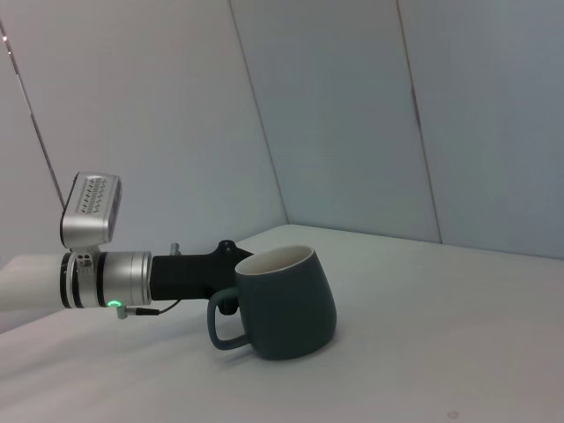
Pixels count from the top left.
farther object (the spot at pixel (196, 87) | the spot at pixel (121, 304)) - The spot at pixel (196, 87)
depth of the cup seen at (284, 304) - 494 mm
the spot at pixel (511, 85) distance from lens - 550 mm
